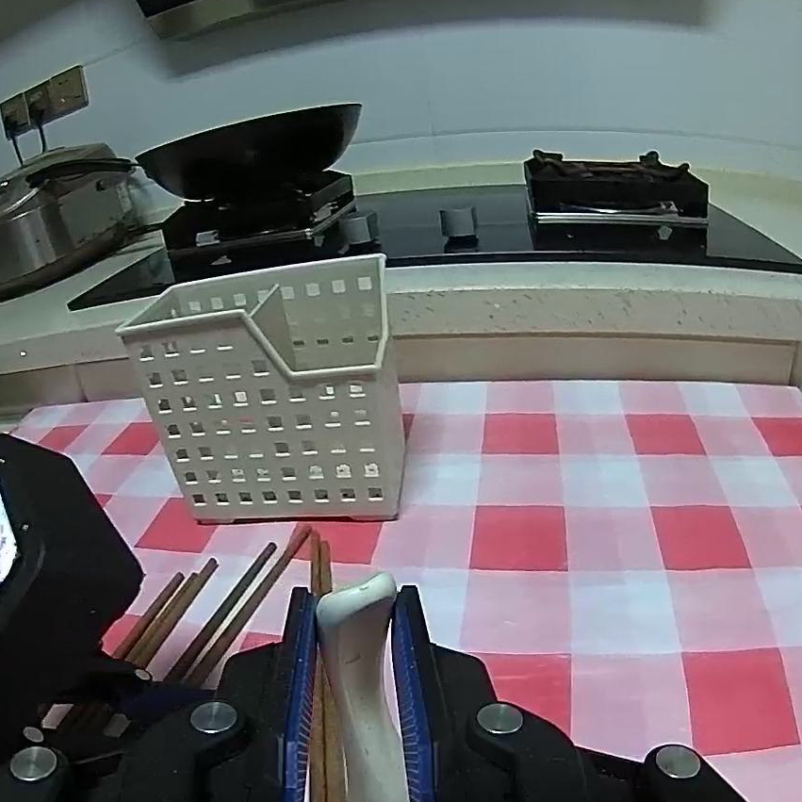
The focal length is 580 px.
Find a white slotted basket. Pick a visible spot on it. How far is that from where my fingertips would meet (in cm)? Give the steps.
Where the fingertips would meet: pixel (351, 626), depth ≈ 12.9 cm
White slotted basket: pixel (268, 376), depth ≈ 31.5 cm
Ahead = object depth - fingertip depth = 31.5 - 12.9 = 18.6 cm
Right of the fingertips ≈ -4.4 cm
Down from the fingertips ≈ -8.6 cm
Total distance = √(ahead² + right² + down²) = √(18.6² + (-4.4)² + (-8.6)²) = 21.0 cm
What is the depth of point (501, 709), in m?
0.08
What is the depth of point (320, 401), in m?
0.32
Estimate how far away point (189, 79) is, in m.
0.89
